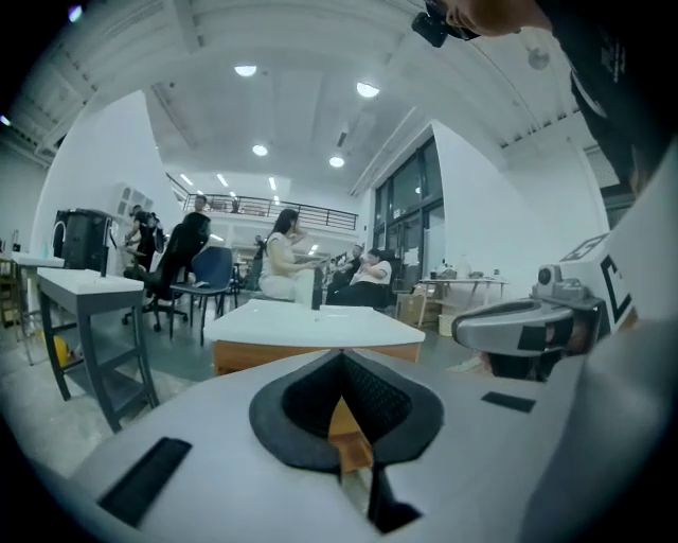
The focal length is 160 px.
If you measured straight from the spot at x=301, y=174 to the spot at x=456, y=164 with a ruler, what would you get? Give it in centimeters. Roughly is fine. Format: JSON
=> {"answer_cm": 542}
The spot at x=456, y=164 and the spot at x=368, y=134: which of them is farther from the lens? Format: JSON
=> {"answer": "spot at x=368, y=134"}
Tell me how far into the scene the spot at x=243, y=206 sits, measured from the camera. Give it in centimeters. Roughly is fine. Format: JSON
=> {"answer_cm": 551}
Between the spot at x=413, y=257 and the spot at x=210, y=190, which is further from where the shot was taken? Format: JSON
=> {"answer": "spot at x=210, y=190"}
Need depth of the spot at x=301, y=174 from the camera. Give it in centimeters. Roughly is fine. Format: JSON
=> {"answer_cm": 577}
